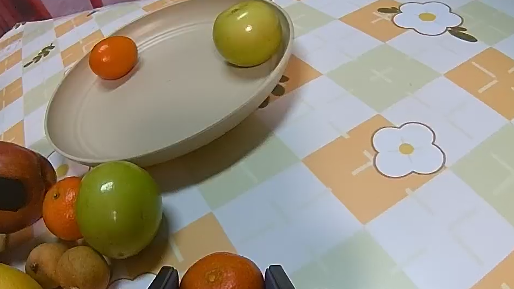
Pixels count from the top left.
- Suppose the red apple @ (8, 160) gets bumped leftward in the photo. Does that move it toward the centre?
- no
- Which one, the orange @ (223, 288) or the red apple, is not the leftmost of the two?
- the orange
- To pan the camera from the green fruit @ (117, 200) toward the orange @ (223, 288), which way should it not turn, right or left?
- left
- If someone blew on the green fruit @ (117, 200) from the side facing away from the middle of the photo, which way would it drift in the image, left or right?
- right
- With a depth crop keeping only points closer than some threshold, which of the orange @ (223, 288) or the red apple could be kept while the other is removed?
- the orange
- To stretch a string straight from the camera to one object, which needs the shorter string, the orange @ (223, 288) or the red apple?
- the orange
